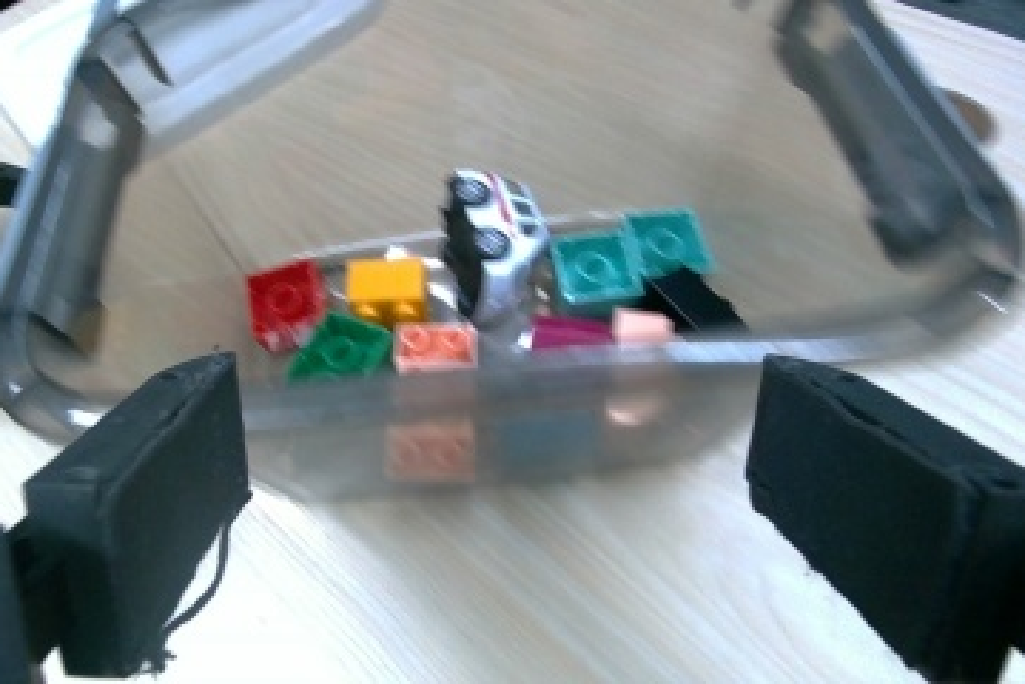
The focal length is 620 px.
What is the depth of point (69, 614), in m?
0.063
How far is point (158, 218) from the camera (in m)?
0.222
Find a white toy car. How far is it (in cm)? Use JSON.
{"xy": [496, 235], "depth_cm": 24.8}
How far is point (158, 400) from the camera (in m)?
0.078
